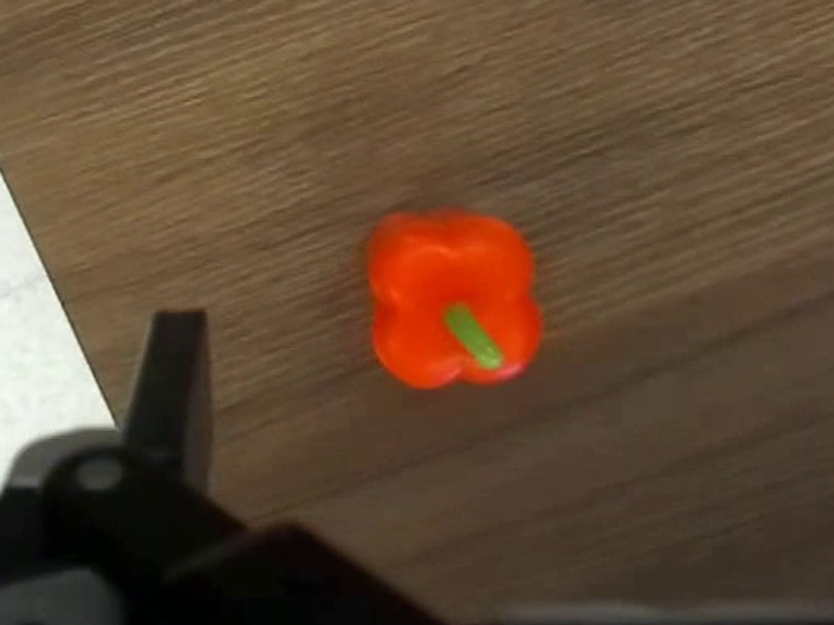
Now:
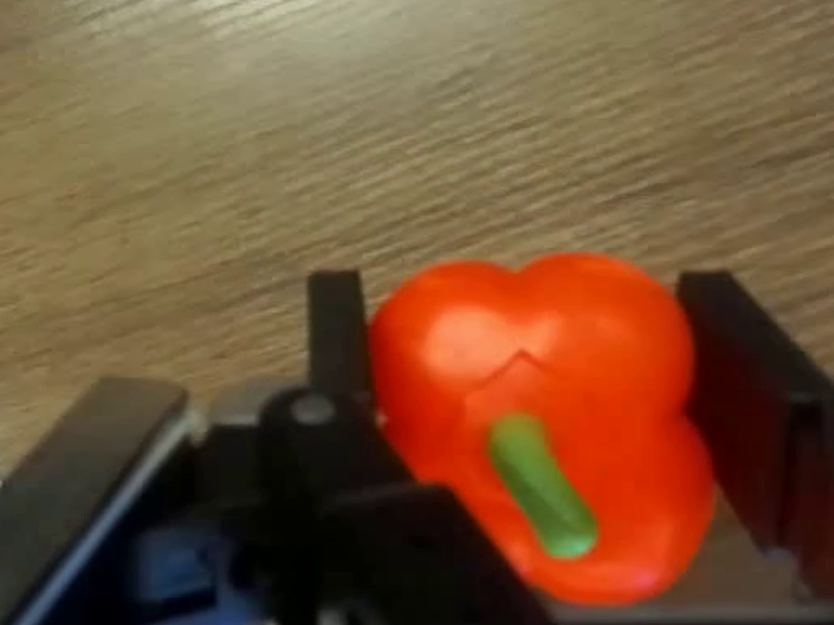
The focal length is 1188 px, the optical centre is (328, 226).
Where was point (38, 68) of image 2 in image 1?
[118, 65]
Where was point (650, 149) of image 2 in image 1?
[592, 126]
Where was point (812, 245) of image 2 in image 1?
[698, 190]
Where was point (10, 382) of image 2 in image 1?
[101, 309]
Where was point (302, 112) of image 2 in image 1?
[336, 99]
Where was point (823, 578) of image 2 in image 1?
on the gripper
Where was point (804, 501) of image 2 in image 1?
on the gripper
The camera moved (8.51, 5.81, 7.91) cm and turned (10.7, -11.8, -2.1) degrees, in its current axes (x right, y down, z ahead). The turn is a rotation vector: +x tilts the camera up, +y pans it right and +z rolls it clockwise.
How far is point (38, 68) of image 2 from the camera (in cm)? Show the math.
Match in image 1: (118, 65)
Lens distortion: small
With the camera's turn undone = (118, 65) rotated by (-10.7, 11.8, 2.1) degrees = (368, 286)
Disparity in x = 368 - 38 = 330 px
Pixels from centre = 368 - 328 = 40 px
Depth = (focal length * move right - pixels from centre * move ahead) / disparity = (1188 * 8.51 - 40 * 7.91) / 330 = (10109.88 - 316.4) / 330 = 9793.48 / 330 = 29.7 cm
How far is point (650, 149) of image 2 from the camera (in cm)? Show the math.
Match in image 1: (592, 126)
Lens distortion: small
With the camera's turn undone = (592, 126) rotated by (-10.7, 11.8, 2.1) degrees = (866, 365)
Disparity in x = 866 - 650 = 216 px
Pixels from centre = 866 - 328 = 538 px
Depth = (focal length * move right - pixels from centre * move ahead) / disparity = (1188 * 8.51 - 538 * 7.91) / 216 = (10109.88 - 4255.58) / 216 = 5854.3 / 216 = 27.1 cm
